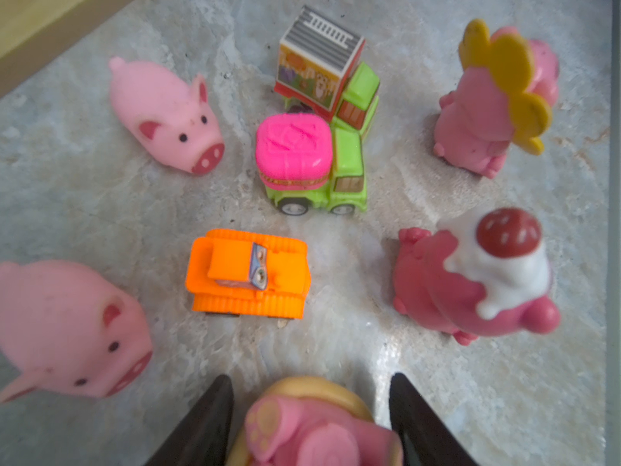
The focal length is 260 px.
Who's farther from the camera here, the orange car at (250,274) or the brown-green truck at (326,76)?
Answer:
It would be the brown-green truck.
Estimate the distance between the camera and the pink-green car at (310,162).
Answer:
Roughly 9 cm.
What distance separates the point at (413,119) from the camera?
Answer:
Around 15 cm.
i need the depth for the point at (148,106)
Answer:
Roughly 10 cm from the viewpoint.
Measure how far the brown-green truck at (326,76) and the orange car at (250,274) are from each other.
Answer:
Roughly 8 cm.
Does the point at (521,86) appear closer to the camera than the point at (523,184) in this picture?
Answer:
yes
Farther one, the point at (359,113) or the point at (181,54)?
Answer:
It's the point at (181,54).
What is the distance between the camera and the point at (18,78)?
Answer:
The point at (18,78) sits about 12 cm away.
